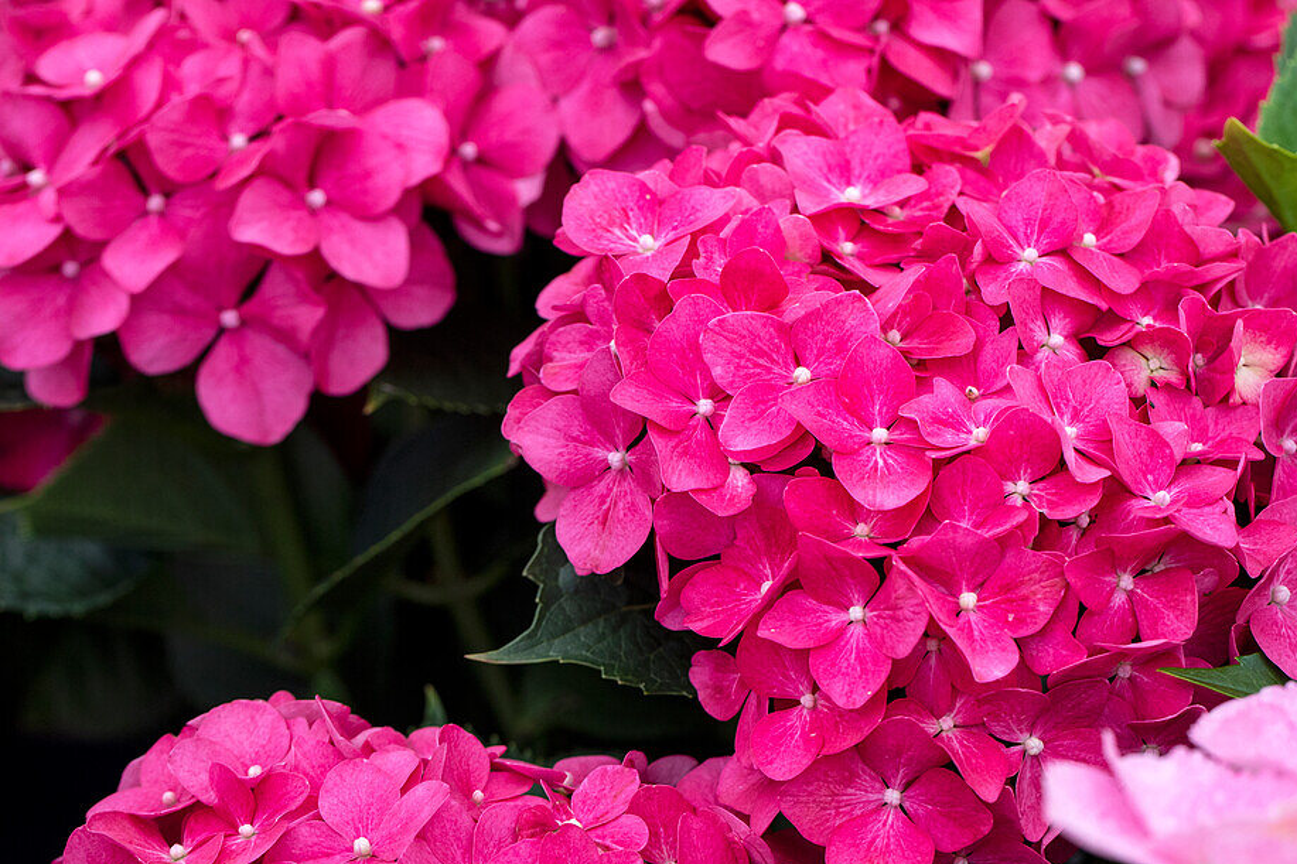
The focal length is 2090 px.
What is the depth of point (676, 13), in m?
0.453
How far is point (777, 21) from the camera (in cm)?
44.1
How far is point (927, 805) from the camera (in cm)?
36.6
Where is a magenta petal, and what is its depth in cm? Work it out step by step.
Pixel: (252, 388)
Opposite edges: (205, 357), (300, 419)
Size in the image = sqrt((300 - 205)^2 + (419 - 357)^2) = 113 px
Real size ≈ 2.4 cm
Distance from the camera = focal length * real size / size in the image = 2090 * 2.4 / 113 = 44.4 cm
